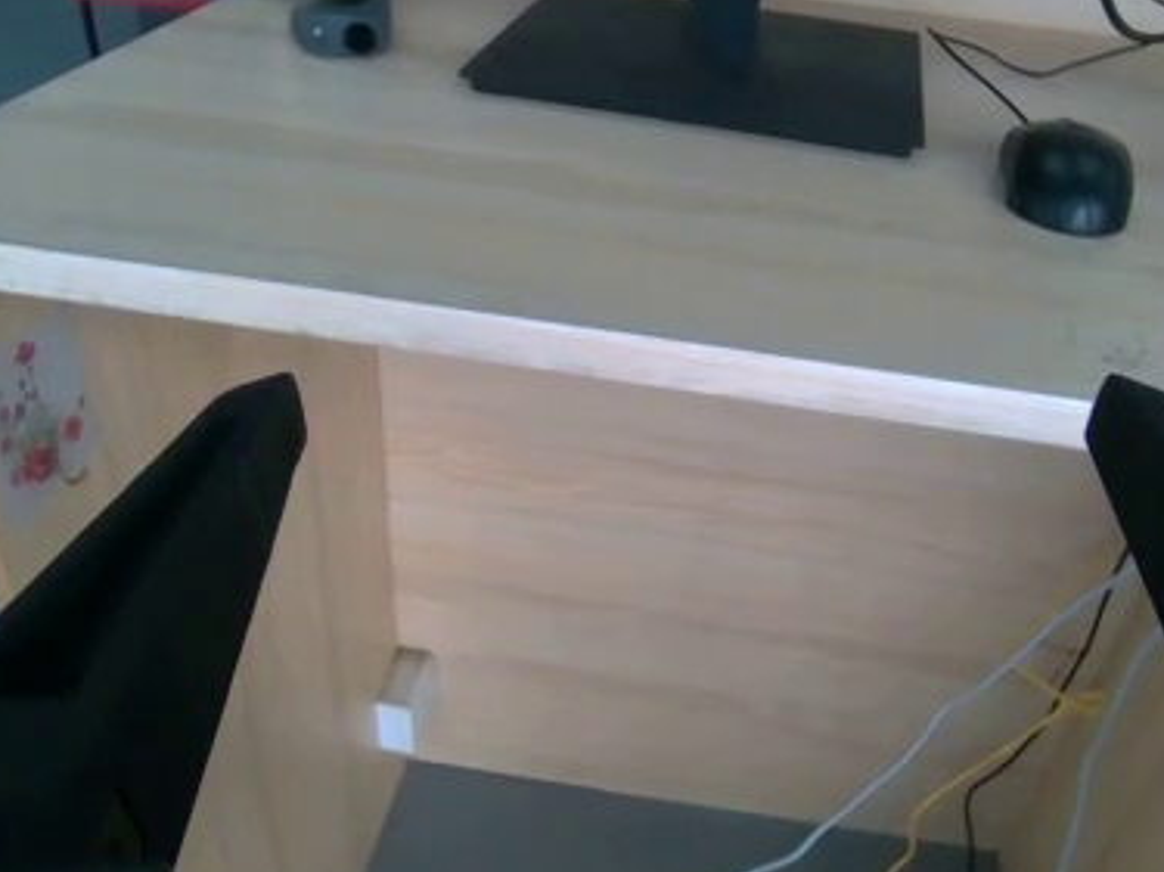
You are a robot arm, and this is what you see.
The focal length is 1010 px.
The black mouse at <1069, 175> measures 0.052 metres across.
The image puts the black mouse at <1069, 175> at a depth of 0.421 metres.
